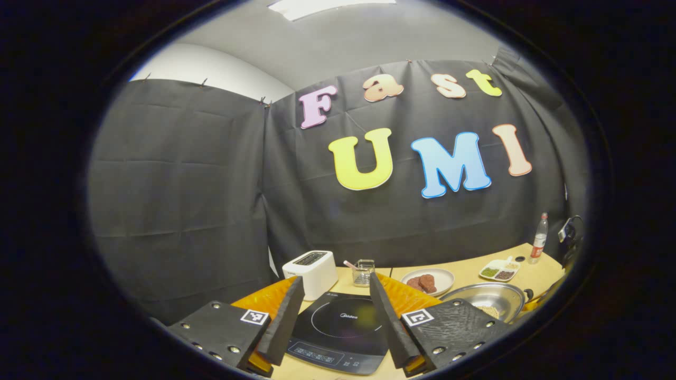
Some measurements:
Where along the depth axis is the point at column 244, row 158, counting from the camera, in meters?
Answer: 1.016 m
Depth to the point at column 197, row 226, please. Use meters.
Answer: 0.650 m
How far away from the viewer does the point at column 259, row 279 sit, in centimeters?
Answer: 84.1 cm
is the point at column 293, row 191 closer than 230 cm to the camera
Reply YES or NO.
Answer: YES
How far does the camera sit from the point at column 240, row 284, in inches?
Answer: 28.7 in
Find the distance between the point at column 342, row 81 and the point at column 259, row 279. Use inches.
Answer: 64.2 in
